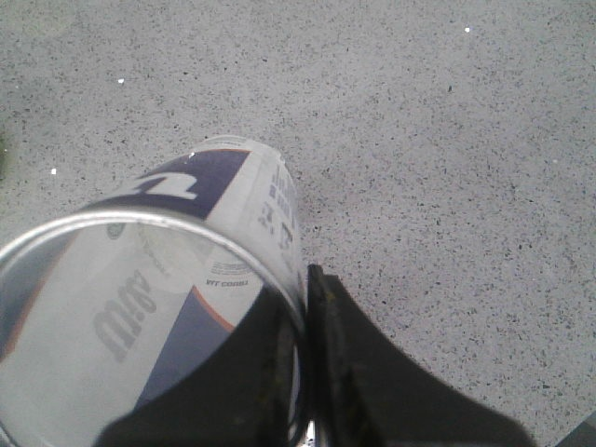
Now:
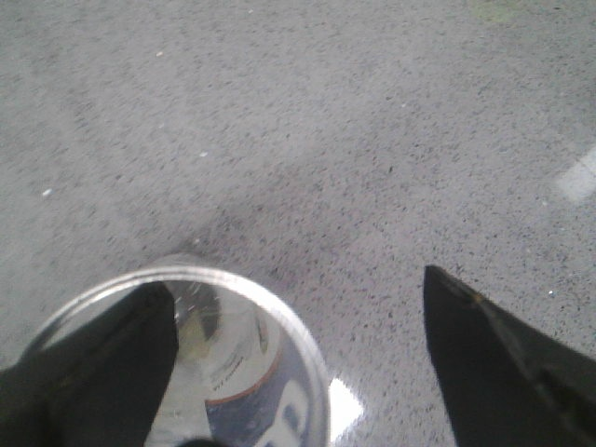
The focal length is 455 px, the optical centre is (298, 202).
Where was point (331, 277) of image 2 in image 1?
[380, 183]
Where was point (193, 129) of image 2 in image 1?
[256, 36]
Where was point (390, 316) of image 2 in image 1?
[437, 224]
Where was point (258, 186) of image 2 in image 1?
[315, 92]
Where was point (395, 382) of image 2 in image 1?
[436, 285]
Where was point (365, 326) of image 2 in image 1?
[410, 230]
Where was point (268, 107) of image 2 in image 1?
[330, 20]
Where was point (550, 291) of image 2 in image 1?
out of view
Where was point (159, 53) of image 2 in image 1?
out of view
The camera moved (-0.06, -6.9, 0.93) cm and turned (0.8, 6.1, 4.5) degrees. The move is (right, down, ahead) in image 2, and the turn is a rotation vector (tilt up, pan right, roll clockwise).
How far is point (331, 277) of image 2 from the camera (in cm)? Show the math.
Match in image 1: (380, 183)
Lens distortion: small
Without the rotation = (380, 183) rotated by (-0.8, -6.1, -4.5) degrees = (329, 185)
Disparity in y = 185 - 277 = -92 px
Pixels from centre = 185 - 202 = -17 px
Depth = (focal length * move down - pixels from centre * move ahead) / disparity = (455 * (-6.9) - (-17) * 0.93) / (-92) = (-3139.5 - (-15.81)) / (-92) = -3123.69 / (-92) = 34.0 cm
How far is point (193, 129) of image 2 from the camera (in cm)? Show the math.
Match in image 1: (256, 36)
Lens distortion: small
Without the rotation = (256, 36) rotated by (-0.8, -6.1, -4.5) degrees = (194, 46)
Disparity in y = 46 - 129 = -83 px
Pixels from centre = 46 - 202 = -156 px
Depth = (focal length * move down - pixels from centre * move ahead) / disparity = (455 * (-6.9) - (-156) * 0.93) / (-83) = (-3139.5 - (-145.08)) / (-83) = -2994.42 / (-83) = 36.1 cm
